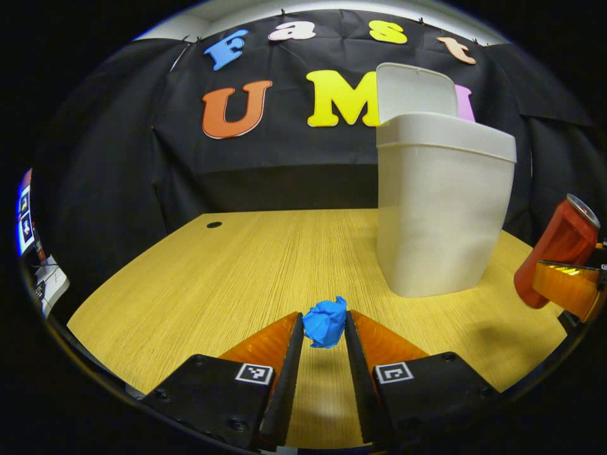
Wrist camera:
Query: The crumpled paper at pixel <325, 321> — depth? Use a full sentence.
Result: The camera is separated from the crumpled paper at pixel <325, 321> by 12.6 centimetres.
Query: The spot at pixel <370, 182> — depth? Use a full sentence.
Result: The camera is separated from the spot at pixel <370, 182> by 63.1 centimetres.
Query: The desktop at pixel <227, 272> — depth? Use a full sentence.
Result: The camera is separated from the desktop at pixel <227, 272> by 36.0 centimetres.
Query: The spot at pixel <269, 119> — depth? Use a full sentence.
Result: The camera is separated from the spot at pixel <269, 119> by 60.8 centimetres.
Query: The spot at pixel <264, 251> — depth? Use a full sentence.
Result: The camera is separated from the spot at pixel <264, 251> by 43.1 centimetres.
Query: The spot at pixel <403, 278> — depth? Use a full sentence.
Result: The camera is separated from the spot at pixel <403, 278> by 24.3 centimetres.
